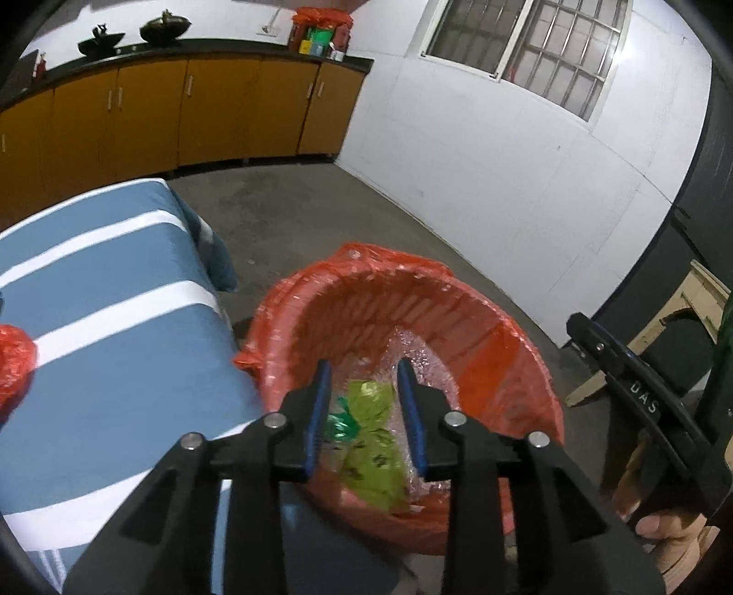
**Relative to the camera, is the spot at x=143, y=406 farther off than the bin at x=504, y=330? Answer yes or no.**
no

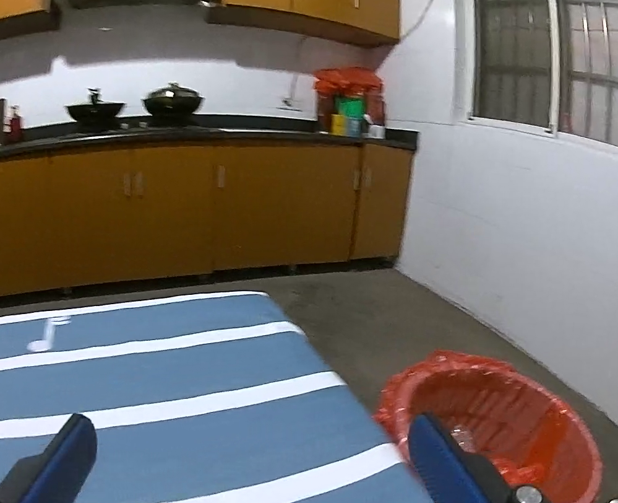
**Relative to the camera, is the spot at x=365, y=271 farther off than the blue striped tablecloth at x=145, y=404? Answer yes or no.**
yes

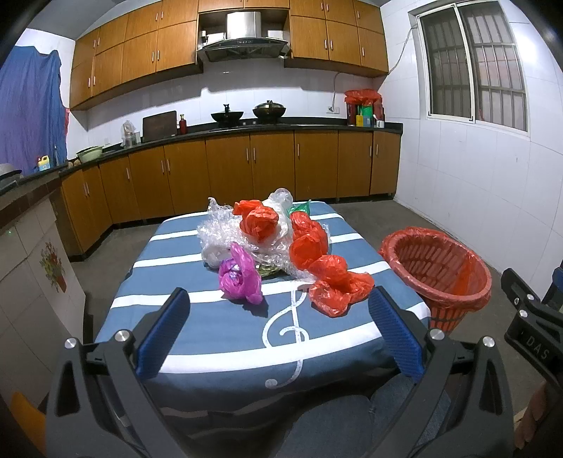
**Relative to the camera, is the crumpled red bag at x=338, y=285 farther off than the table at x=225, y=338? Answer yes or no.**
yes

